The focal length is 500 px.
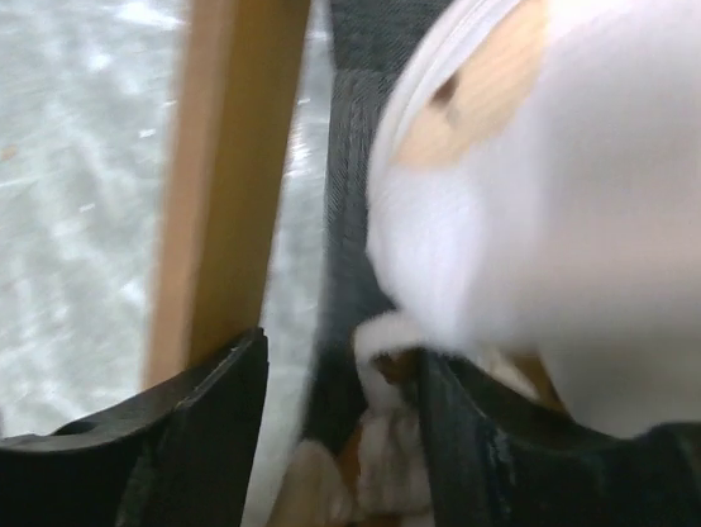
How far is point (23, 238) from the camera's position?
0.23 m

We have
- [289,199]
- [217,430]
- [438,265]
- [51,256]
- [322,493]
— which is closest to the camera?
[217,430]

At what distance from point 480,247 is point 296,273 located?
96 mm

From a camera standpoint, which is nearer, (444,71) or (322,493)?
(444,71)

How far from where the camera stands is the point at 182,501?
0.08m

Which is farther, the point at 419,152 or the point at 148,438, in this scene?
the point at 419,152

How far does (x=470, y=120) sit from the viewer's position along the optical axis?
0.13m

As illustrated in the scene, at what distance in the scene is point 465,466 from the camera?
0.08 metres

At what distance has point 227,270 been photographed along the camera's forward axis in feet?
0.40

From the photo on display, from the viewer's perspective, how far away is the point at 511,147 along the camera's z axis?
130mm

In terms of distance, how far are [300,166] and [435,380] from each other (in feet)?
0.38

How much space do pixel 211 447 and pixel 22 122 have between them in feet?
0.64

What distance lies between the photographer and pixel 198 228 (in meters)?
0.11

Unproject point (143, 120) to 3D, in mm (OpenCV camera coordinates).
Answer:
(-85, -59, 207)

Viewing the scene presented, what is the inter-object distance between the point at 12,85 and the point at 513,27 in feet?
0.68

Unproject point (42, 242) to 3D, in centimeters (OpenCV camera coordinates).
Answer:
(-14.0, -0.9, 22.6)

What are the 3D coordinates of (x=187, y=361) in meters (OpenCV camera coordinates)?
(-0.038, 0.023, 0.117)

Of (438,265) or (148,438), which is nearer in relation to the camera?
(148,438)

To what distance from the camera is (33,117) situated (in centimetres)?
21.7

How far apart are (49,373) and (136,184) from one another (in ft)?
0.34

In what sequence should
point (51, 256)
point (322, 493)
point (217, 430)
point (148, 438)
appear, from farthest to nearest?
point (51, 256) → point (322, 493) → point (217, 430) → point (148, 438)

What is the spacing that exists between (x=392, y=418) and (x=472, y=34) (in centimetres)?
11.6

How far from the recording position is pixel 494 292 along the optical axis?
0.13 meters
